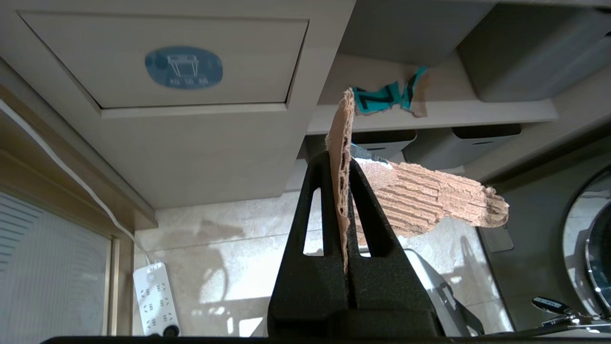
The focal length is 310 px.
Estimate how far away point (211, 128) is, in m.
0.57
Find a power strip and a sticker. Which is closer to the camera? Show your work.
Power strip: pixel (151, 281), depth ≈ 93.1 cm
Sticker: pixel (183, 67), depth ≈ 41.8 cm
Depths: 41.8 < 93.1
Closer to the camera: sticker
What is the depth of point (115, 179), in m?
0.68
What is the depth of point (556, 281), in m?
0.93
